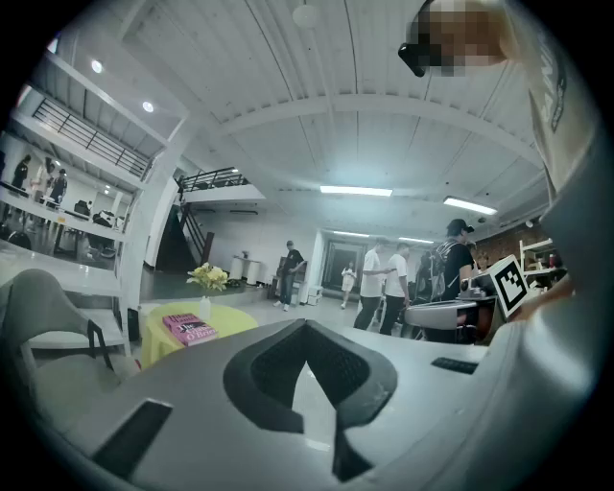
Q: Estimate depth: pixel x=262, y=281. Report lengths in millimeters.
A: 4468 millimeters
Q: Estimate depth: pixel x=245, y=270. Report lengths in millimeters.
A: 4648 millimeters
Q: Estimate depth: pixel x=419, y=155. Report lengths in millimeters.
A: 1599 millimeters
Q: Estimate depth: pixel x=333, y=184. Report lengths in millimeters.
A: 2918 millimeters
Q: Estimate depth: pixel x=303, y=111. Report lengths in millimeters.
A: 1287 millimeters
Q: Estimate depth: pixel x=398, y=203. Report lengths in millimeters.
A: 3007 millimeters
